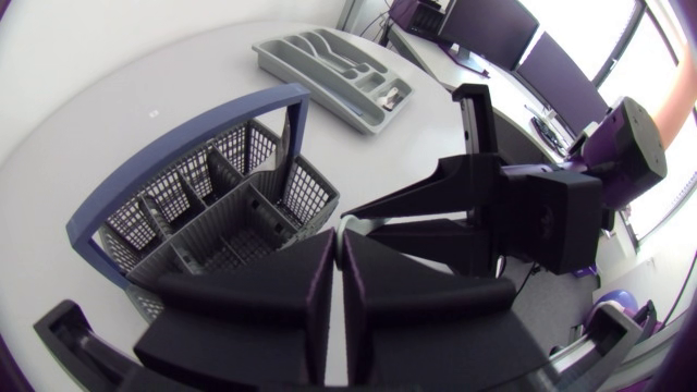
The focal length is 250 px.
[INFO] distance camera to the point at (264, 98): 16.0 cm.
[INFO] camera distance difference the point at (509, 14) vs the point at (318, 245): 77.6 cm.
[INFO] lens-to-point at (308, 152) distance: 43.0 cm.
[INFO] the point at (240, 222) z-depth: 27.3 cm.
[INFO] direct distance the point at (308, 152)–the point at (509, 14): 133.2 cm.
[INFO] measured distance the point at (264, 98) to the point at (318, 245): 12.1 cm.
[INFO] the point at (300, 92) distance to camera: 18.6 cm.
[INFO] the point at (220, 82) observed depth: 46.9 cm.
